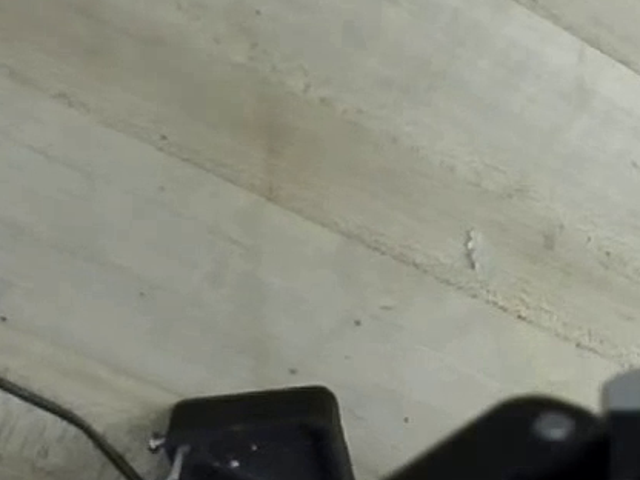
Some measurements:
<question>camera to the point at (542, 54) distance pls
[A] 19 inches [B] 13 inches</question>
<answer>B</answer>
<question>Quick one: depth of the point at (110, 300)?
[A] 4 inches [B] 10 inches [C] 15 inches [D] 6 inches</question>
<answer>C</answer>
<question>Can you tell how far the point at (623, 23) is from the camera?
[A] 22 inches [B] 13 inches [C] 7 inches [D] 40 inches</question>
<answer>B</answer>
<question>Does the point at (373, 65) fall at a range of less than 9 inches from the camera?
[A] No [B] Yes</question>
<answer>A</answer>
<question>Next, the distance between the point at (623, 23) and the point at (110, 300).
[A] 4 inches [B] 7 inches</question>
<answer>B</answer>
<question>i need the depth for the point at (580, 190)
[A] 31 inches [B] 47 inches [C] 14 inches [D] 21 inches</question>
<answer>C</answer>
